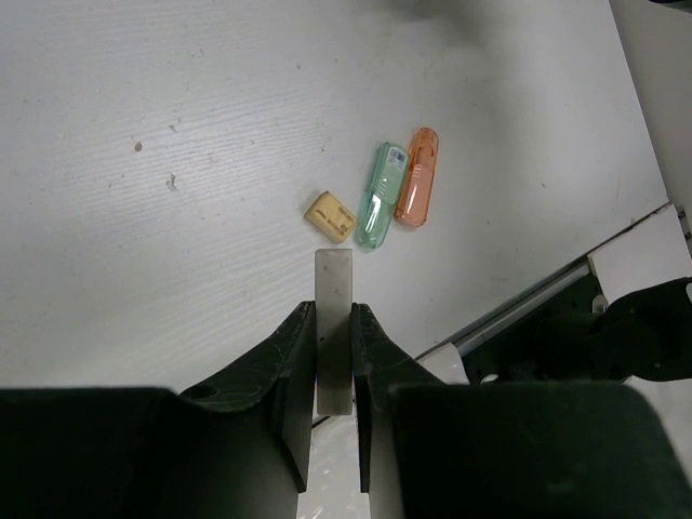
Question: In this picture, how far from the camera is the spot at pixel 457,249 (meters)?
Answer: around 0.365 meters

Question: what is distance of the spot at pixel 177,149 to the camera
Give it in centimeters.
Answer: around 26.7 centimeters

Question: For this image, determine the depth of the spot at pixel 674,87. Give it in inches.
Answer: around 19.5 inches

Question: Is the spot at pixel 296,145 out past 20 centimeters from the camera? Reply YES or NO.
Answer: YES

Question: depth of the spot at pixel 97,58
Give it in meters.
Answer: around 0.250 meters

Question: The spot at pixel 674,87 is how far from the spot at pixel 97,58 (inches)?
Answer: around 23.4 inches

